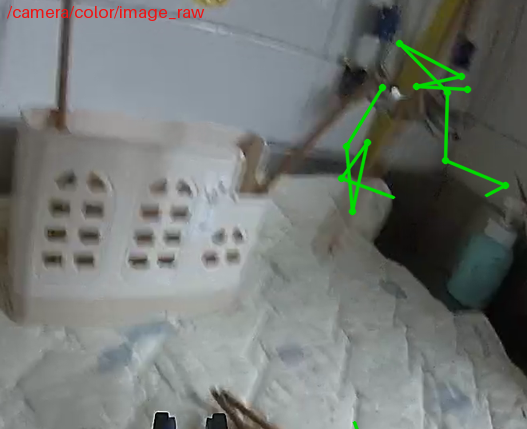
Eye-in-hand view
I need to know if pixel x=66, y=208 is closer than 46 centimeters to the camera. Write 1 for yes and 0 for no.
1
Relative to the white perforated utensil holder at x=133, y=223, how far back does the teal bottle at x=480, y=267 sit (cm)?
29.0 centimeters
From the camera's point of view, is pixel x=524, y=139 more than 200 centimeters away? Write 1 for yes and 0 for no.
0
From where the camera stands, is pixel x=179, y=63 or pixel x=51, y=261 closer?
pixel x=51, y=261
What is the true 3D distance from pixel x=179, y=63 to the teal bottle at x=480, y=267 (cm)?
45.3 centimeters
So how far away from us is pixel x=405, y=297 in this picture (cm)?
55.8 centimeters
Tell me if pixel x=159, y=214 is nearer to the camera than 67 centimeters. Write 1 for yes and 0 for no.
1
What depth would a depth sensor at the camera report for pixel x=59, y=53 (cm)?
37.3 centimeters
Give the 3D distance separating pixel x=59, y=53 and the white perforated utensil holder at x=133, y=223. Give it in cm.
17.3 centimeters
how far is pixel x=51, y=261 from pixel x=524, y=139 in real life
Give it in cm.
65.5 centimeters
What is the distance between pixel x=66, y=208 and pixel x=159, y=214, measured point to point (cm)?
6.4 centimeters
